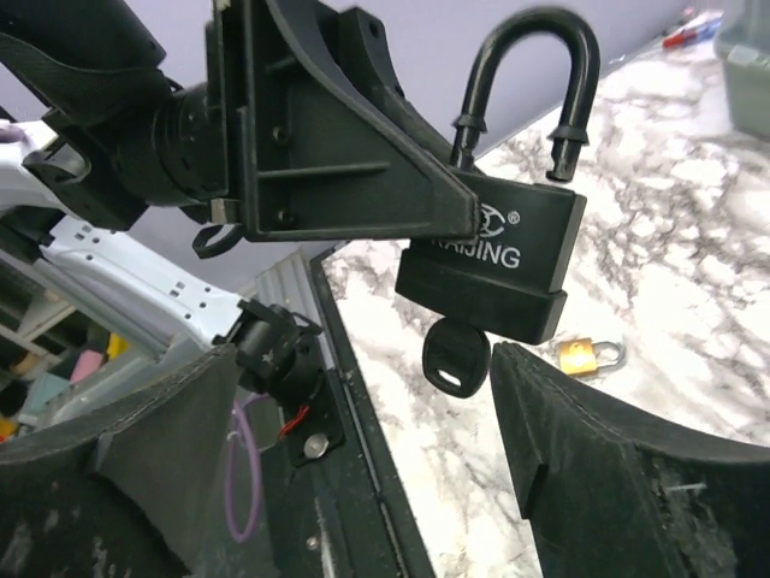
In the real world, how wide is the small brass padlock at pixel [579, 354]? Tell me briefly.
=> Probably around 0.031 m.
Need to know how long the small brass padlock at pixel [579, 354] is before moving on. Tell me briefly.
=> Looks like 0.058 m.
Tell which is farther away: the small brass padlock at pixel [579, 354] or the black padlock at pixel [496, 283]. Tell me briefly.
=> I think the small brass padlock.
